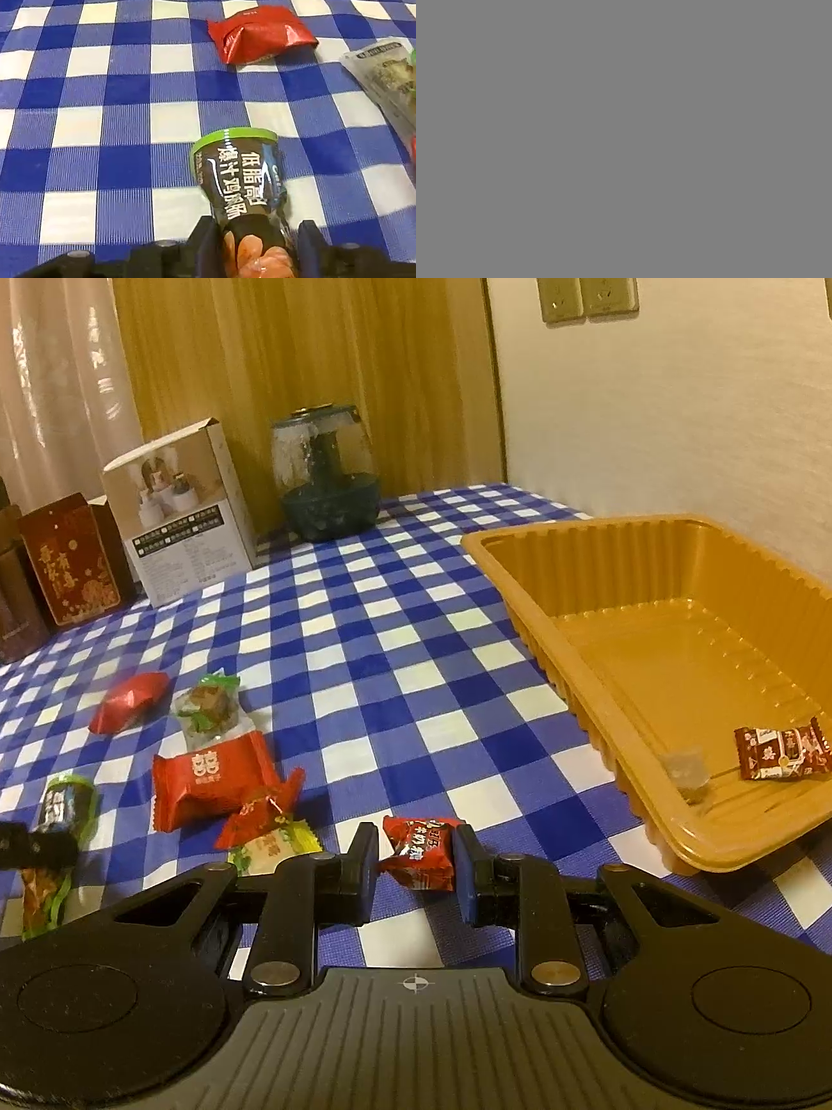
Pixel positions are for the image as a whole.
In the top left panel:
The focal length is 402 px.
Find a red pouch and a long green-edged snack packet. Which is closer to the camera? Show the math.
Red pouch: pixel (261, 40), depth: about 24.9 cm
Long green-edged snack packet: pixel (240, 177), depth: about 17.0 cm
Depths: 17.0 < 24.9
Closer to the camera: long green-edged snack packet
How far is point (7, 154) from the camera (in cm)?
18.6
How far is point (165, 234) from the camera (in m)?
0.175
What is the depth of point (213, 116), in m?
0.225
